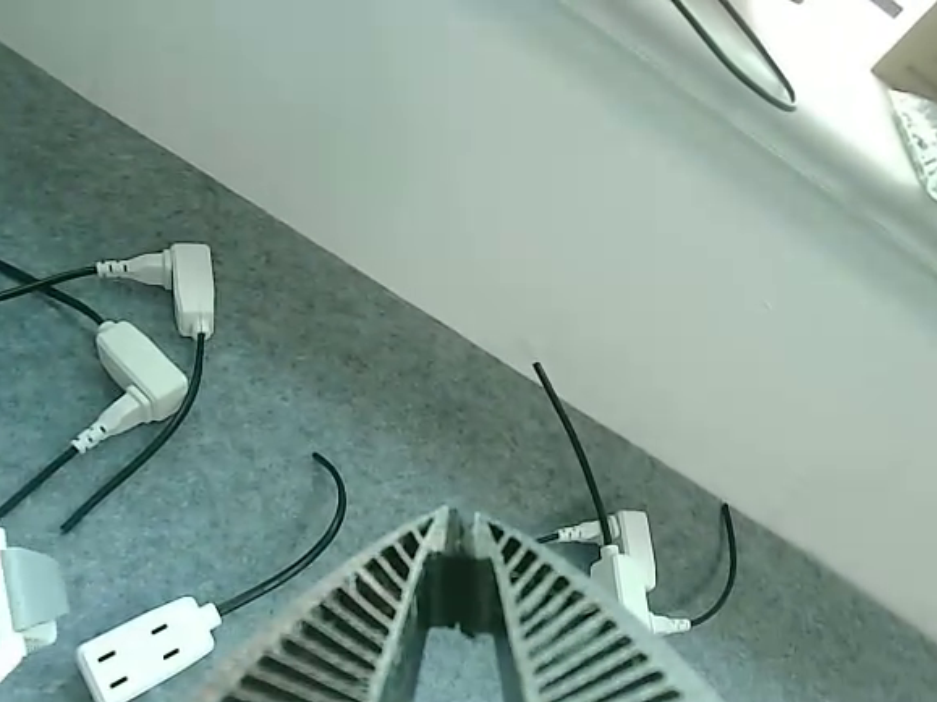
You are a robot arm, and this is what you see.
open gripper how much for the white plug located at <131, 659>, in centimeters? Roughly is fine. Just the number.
3
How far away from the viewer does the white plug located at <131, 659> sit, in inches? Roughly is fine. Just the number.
12
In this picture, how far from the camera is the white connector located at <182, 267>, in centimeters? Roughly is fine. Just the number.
42
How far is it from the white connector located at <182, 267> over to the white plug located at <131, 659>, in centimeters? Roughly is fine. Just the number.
21
